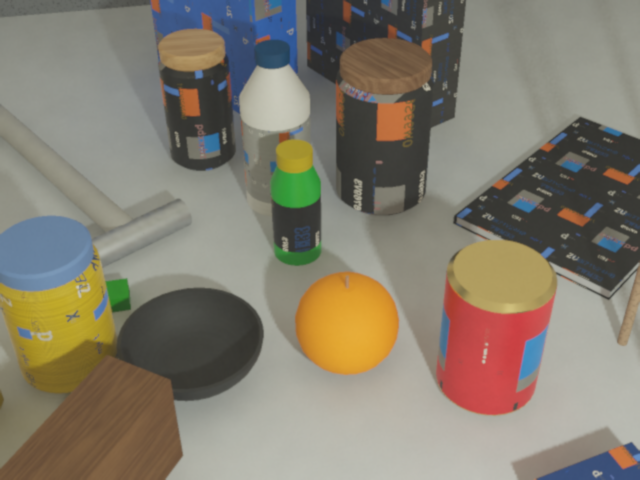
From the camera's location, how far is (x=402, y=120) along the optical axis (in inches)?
29.86

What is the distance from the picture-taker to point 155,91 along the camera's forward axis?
101.4 centimetres

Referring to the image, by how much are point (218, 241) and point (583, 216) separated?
0.332 metres

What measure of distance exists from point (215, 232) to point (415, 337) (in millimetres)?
219

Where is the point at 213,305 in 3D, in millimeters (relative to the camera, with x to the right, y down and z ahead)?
(-85, 52, 704)

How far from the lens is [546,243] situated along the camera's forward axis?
77.7 centimetres

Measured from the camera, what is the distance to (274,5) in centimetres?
88.5

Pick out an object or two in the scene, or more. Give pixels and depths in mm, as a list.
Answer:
- bowl [194,340]: 698 mm
- book [570,206]: 819 mm

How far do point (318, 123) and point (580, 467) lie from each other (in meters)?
0.501

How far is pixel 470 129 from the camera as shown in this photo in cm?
94.4

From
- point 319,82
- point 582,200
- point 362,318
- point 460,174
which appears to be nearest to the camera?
point 362,318

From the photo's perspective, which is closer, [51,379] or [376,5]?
[51,379]

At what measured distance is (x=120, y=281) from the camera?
73.8 centimetres

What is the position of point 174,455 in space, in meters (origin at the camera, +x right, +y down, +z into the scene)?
(-0.099, 0.147, 0.604)

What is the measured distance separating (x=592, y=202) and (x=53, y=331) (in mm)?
495

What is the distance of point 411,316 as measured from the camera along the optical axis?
722 millimetres

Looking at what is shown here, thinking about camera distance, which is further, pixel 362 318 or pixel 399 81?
pixel 399 81

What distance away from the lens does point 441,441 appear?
62.4 cm
